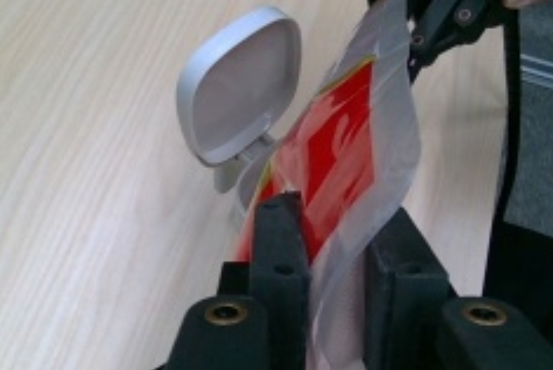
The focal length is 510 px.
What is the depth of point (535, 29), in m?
1.292
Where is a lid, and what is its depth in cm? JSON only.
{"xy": [238, 81], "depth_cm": 24.7}
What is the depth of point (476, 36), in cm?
26.8
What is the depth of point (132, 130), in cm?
41.1
